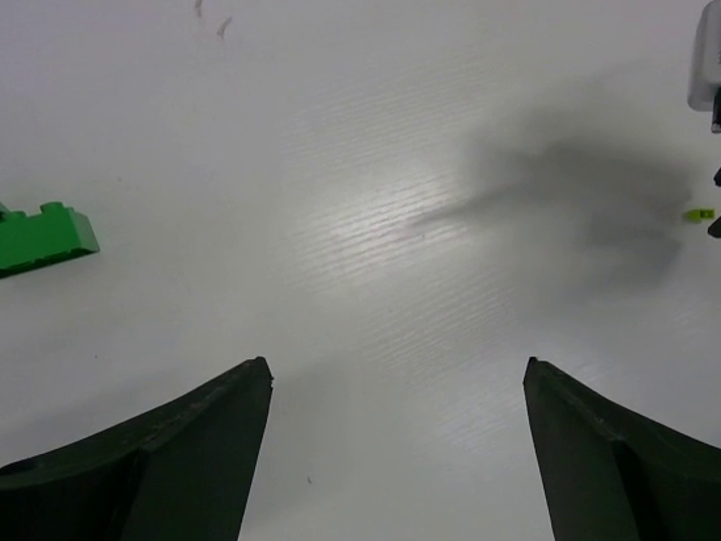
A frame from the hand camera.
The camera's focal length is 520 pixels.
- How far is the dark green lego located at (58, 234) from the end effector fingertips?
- Estimated at 18.7 cm.
